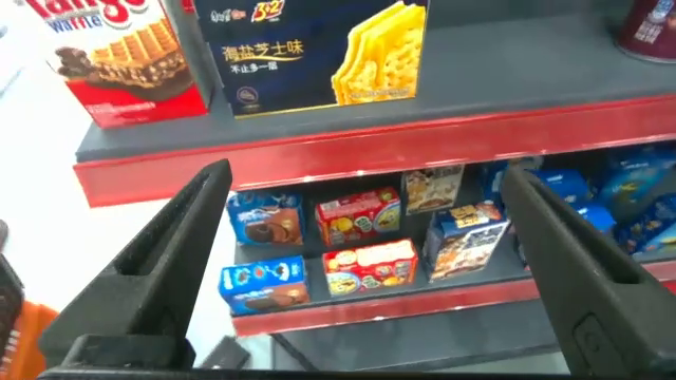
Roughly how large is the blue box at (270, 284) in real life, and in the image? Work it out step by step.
Actual size ≈ 13.6 cm
Opposite edges: (220, 292), (305, 280)
Size in pixels = √((305 − 220)² + (292 − 280)²) = 86 px
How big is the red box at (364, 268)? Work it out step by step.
Actual size ≈ 15.4 cm
Opposite edges: (326, 275), (418, 259)
Size in pixels = √((418 − 326)² + (275 − 259)²) = 93 px
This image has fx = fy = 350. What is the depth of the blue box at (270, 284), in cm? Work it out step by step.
Distance = focal length × actual size / size in pixels = 350 × 13.6 / 86 = 55.3 cm
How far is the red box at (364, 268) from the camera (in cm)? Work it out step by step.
Distance = focal length × actual size / size in pixels = 350 × 15.4 / 93 = 58.0 cm
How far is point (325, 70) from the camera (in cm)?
27.3
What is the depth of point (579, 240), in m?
0.089
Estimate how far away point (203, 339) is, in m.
1.103
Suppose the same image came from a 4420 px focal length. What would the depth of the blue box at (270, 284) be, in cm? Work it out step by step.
Distance = focal length × actual size / size in pixels = 4420 × 13.6 / 86 = 699.0 cm
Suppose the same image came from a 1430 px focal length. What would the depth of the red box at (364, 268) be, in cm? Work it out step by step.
Distance = focal length × actual size / size in pixels = 1430 × 15.4 / 93 = 236.8 cm
